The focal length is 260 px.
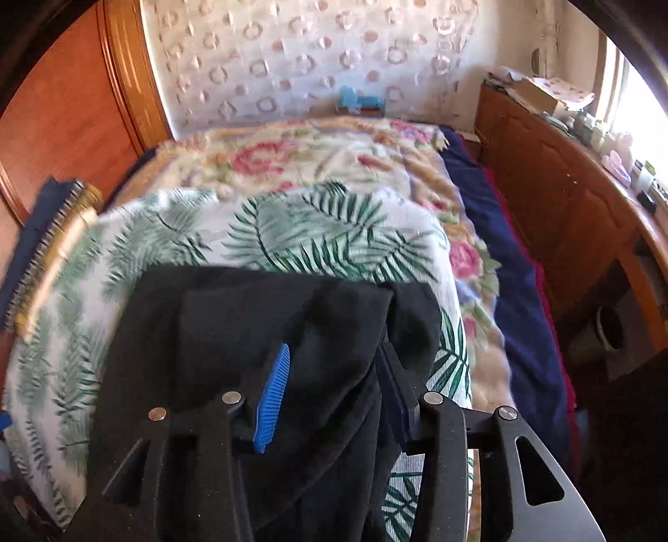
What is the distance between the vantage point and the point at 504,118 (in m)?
1.03

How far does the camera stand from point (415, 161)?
76.4 cm

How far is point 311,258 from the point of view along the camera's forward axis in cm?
21.2

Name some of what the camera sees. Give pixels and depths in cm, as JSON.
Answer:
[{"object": "floral blanket", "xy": [309, 163], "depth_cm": 75.5}, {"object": "garment", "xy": [259, 317], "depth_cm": 15.1}]

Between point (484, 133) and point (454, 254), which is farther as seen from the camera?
point (484, 133)

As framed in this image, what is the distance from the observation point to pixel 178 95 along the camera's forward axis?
1270mm

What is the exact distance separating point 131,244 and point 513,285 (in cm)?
68.3

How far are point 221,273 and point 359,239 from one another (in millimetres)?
118

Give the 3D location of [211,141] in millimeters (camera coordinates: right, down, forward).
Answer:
(-558, -656, 943)

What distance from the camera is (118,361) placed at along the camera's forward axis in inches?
5.89

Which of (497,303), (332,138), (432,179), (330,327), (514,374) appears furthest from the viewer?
(332,138)

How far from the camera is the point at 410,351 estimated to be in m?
0.14

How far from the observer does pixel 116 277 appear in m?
0.21

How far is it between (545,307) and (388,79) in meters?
1.60

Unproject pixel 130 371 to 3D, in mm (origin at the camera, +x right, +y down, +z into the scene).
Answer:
(-156, 66, 145)

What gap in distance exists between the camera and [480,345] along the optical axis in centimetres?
40.4

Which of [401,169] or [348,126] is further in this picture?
[348,126]

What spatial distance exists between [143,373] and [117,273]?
0.500 ft
